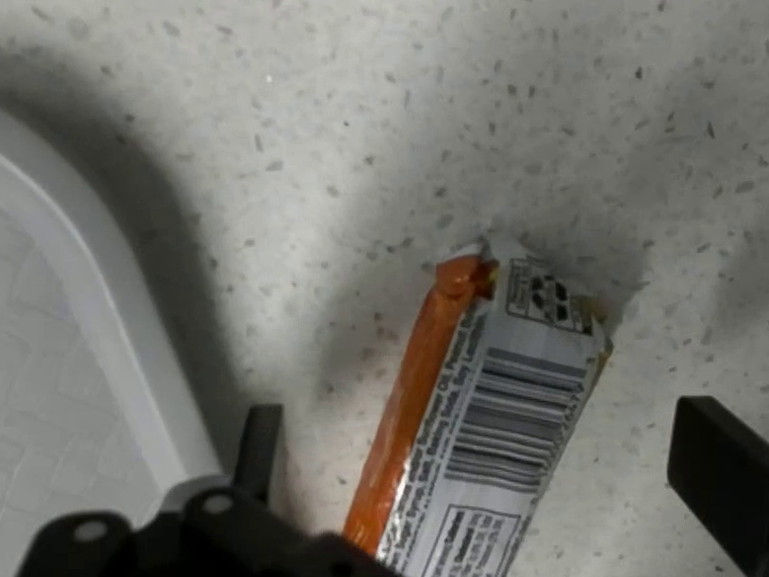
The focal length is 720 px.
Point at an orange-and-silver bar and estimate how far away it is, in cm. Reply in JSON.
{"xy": [494, 414], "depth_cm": 16.0}
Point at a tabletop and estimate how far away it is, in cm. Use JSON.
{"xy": [347, 147], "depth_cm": 16.1}
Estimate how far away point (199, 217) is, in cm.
16.2
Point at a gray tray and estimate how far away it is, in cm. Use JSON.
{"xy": [124, 316], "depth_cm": 14.9}
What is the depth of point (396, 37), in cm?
15.5
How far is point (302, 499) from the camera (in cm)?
19.1
